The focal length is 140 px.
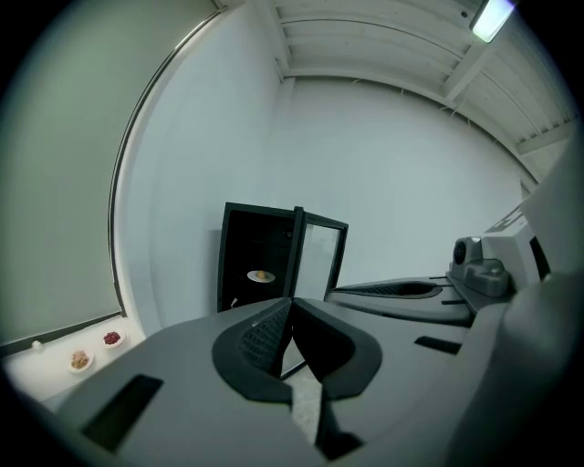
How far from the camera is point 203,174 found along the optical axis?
24.96 inches

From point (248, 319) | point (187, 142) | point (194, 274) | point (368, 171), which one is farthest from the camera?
point (368, 171)

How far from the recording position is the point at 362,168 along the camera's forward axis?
40.45 inches

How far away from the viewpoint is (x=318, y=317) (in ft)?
0.239

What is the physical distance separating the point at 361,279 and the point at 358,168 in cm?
93.3

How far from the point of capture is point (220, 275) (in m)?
0.664

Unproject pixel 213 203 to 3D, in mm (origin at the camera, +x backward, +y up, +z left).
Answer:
(-755, 174, 472)

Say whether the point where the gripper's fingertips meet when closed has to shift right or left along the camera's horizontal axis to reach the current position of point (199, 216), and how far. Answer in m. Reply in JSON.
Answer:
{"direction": "left", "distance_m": 0.515}

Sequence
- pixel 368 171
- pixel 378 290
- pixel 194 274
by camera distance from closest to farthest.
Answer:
pixel 378 290
pixel 194 274
pixel 368 171

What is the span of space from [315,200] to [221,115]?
0.916 m

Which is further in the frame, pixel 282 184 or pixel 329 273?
pixel 282 184

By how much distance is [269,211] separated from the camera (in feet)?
1.974

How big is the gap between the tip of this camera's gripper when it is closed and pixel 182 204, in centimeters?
72.3

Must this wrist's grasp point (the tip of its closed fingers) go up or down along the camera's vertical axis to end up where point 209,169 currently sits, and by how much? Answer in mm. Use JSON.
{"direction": "up", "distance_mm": 411}

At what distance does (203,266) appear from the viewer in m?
0.736

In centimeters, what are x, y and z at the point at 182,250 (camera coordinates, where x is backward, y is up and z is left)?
(-58.3, -8.9, 55.6)

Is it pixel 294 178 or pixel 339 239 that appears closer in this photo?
pixel 339 239

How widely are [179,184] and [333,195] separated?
1.050 metres

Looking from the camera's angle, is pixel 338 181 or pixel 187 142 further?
pixel 338 181

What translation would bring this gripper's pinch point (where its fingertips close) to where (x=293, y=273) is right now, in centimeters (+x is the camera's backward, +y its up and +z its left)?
(-43.1, -11.0, 0.5)

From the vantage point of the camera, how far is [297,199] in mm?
1183

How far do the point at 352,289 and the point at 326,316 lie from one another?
0.170 ft

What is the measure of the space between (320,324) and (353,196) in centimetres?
115.1

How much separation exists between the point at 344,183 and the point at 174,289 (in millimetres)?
1356

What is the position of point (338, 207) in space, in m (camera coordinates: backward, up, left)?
(-1.091, 0.208, -0.375)

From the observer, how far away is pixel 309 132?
3.755 ft

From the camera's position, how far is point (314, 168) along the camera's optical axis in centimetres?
114.2
